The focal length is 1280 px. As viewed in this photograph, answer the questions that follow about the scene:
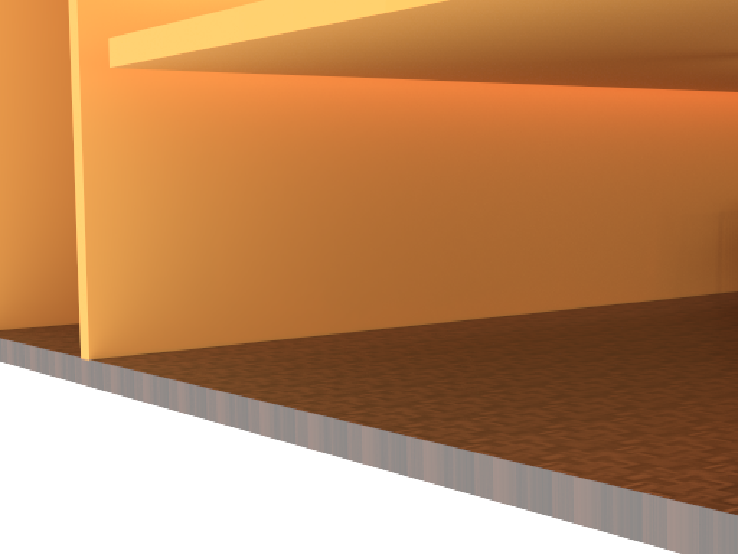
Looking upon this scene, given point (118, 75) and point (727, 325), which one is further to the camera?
point (727, 325)

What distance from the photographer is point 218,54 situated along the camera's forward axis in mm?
6631

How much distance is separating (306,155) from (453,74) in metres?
1.15

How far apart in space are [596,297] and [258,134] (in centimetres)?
337

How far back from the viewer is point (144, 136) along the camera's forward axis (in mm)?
7880

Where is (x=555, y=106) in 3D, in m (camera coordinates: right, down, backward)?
(1.45, -1.33, -9.92)

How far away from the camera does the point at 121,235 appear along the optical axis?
7.82 metres

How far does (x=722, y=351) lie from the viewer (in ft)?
24.6

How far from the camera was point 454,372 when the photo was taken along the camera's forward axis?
6.89 m

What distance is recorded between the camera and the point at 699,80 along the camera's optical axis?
912 cm

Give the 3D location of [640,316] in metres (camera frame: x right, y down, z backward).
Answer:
(2.01, 0.29, -9.46)

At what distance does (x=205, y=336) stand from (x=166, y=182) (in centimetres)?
102

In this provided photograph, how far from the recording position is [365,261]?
351 inches

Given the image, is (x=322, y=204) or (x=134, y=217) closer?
(x=134, y=217)

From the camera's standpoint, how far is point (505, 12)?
5208mm

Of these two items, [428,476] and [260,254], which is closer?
[428,476]

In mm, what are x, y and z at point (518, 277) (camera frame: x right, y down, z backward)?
(1140, 5, -9770)

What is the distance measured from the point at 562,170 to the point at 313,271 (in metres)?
2.45

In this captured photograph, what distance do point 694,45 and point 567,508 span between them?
10.4 ft

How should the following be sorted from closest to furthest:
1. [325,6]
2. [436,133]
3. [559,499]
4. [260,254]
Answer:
[559,499] → [325,6] → [260,254] → [436,133]

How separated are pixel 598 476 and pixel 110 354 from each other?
414 centimetres

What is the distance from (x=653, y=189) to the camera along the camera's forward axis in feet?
34.9

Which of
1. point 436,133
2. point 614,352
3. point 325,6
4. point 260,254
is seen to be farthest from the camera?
point 436,133
